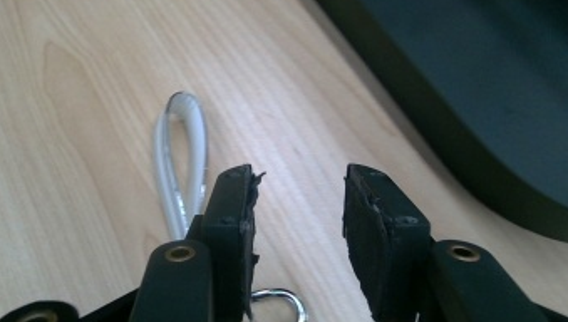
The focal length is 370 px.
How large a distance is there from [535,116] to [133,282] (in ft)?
0.705

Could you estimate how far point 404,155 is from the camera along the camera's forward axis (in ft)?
0.604

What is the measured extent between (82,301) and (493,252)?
0.181 meters

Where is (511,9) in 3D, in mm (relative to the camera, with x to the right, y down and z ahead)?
(138, -92, 228)

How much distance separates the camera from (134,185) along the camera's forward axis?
168 mm

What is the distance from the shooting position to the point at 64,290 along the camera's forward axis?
147 mm

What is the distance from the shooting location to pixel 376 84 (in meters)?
0.200

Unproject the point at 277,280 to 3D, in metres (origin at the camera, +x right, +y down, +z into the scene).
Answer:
(-0.003, 0.052, 0.155)

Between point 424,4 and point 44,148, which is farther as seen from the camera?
point 424,4

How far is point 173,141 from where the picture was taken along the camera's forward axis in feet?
0.589

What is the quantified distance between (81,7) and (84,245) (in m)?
0.142

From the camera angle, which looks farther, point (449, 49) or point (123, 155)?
point (449, 49)

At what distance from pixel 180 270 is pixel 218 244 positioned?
1.1 centimetres

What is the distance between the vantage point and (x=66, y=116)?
0.592ft

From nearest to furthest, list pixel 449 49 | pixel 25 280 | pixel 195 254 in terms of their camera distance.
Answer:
1. pixel 195 254
2. pixel 25 280
3. pixel 449 49

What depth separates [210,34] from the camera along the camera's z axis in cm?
20.8

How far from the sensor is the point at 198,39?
0.206 meters
